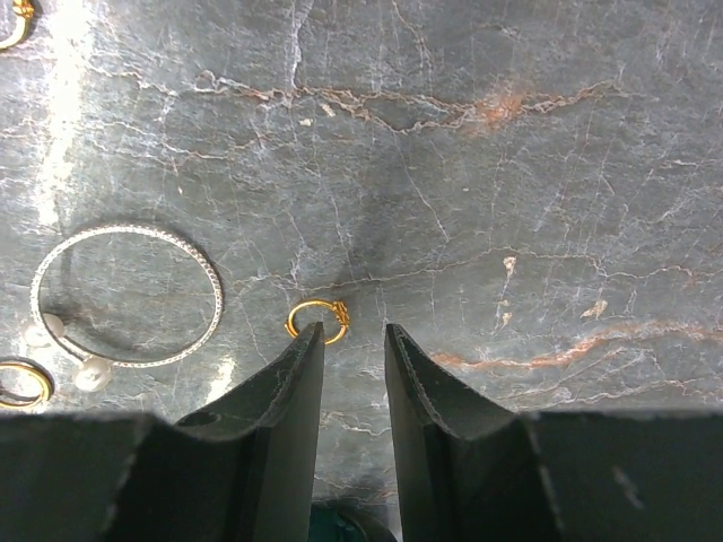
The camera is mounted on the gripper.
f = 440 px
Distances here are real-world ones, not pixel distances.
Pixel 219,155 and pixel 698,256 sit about 18.3cm from each other.
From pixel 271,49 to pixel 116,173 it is 5.8cm.
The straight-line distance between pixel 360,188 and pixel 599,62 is 8.1cm.
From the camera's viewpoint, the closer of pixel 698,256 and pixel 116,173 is pixel 116,173.
